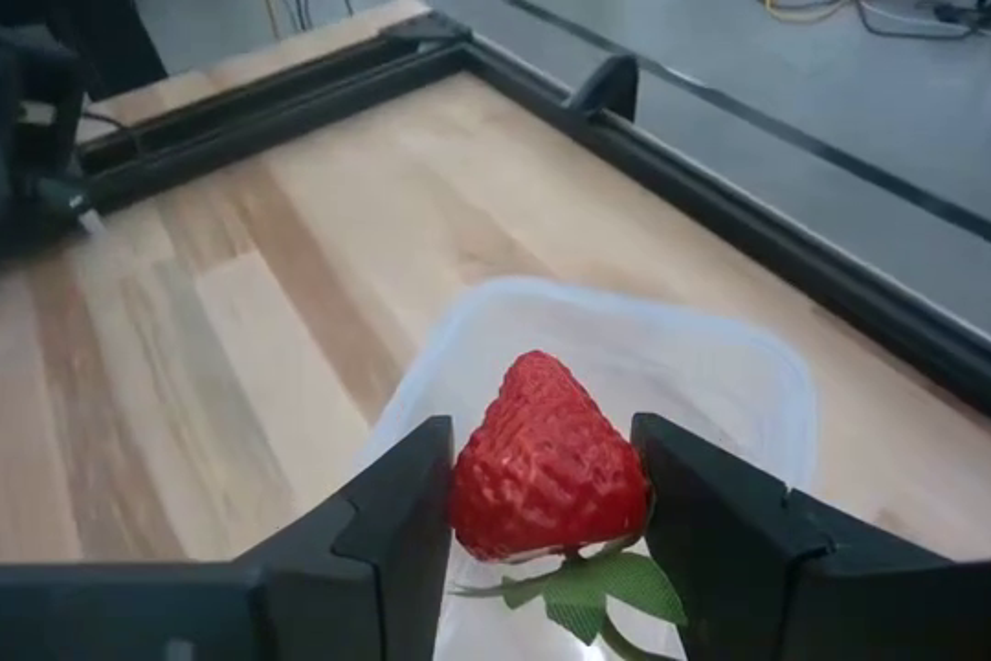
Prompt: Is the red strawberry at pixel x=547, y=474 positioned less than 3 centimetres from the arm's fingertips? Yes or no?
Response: Yes

